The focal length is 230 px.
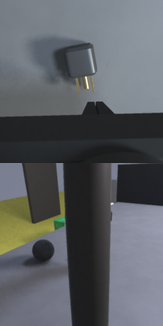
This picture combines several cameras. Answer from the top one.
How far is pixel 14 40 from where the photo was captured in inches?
8.43

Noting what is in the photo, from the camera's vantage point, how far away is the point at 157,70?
0.21 meters

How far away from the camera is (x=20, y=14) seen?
207 mm

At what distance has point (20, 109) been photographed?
0.23 m

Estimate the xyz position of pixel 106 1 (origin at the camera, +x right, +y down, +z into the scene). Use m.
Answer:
(0.022, -0.070, 0.200)

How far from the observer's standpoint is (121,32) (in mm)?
206

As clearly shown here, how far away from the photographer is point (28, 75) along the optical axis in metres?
0.22

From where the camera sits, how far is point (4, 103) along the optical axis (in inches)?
9.13

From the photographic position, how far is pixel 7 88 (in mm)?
227

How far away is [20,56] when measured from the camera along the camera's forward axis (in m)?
0.22
